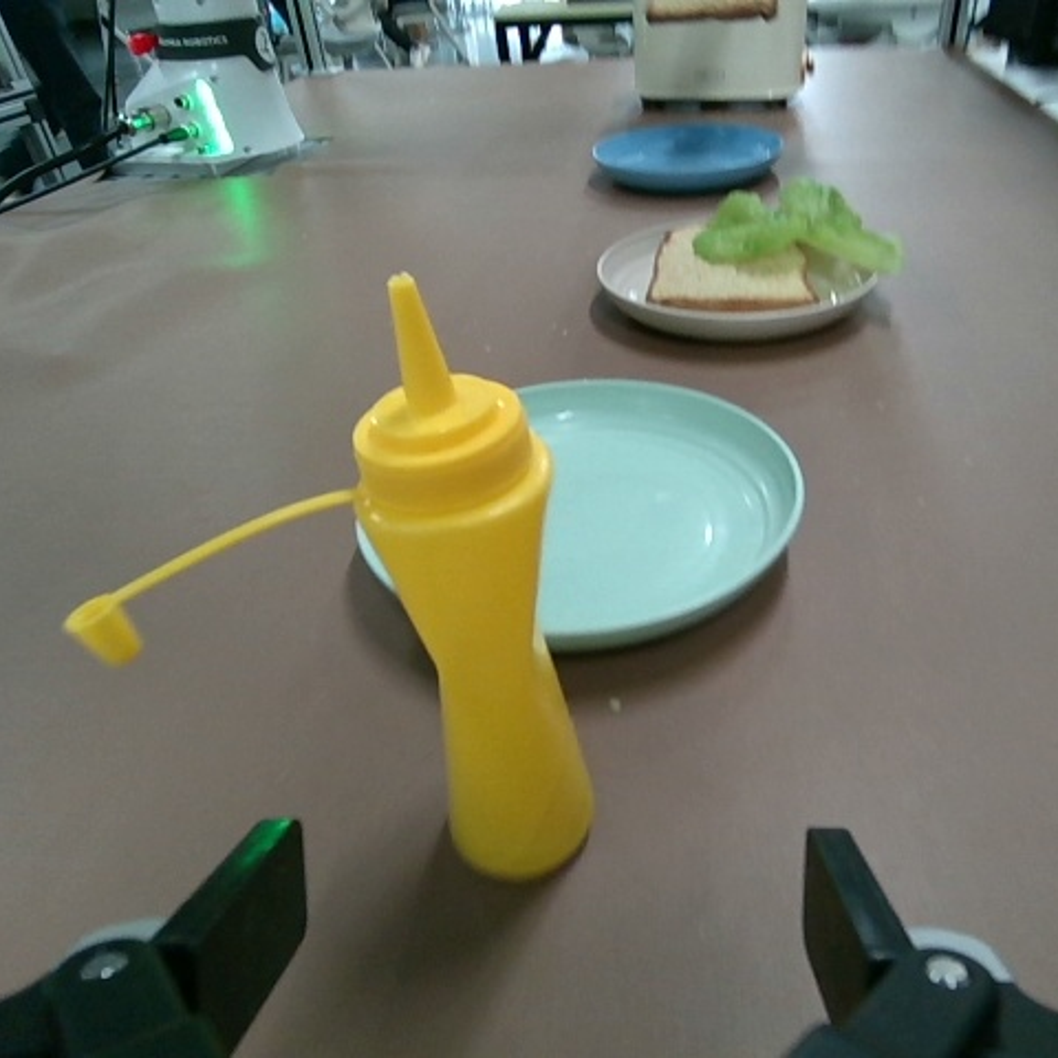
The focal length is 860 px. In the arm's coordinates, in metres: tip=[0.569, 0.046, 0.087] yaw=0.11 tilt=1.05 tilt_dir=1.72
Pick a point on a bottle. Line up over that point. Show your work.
Bottle: pixel (448, 501)
Where the gripper would land: (597, 1045)
Error right in the image ≈ -0.018 m
Error up in the image ≈ 0.039 m
Image right, in the arm's axes = (cos(yaw), sin(yaw)) = (cos(0.11), sin(0.11)) = (0.994, 0.110)
Image up, in the arm's axes = (-sin(yaw), cos(yaw)) = (-0.110, 0.994)
Move = error right × image right + error up × image up = -0.018 × (0.994, 0.110) + 0.039 × (-0.110, 0.994) = (-0.022, 0.037) m
Goal = tip + move = (0.569, 0.046) + (-0.022, 0.037) = (0.547, 0.083) m
Distance to move = √((-0.022)² + 0.037²) = 0.043 m
Lined up before the move (within 0.02 m)? 0.043 ≥ 0.02, so no
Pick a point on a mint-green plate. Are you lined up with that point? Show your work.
Mint-green plate: pixel (679, 494)
Where the gripper would land: (597, 1045)
Error right in the image ≈ 0.038 m
Error up in the image ≈ 0.241 m
Image right, in the arm's axes = (cos(yaw), sin(yaw)) = (cos(0.11), sin(0.11)) = (0.994, 0.110)
Image up, in the arm's axes = (-sin(yaw), cos(yaw)) = (-0.110, 0.994)
Move = error right × image right + error up × image up = 0.038 × (0.994, 0.110) + 0.241 × (-0.110, 0.994) = (0.011, 0.244) m
Goal = tip + move = (0.569, 0.046) + (0.011, 0.244) = (0.580, 0.290) m
Distance to move = √(0.011² + 0.244²) = 0.244 m
Lined up (within 0.02 m)? 0.244 ≥ 0.02, so no
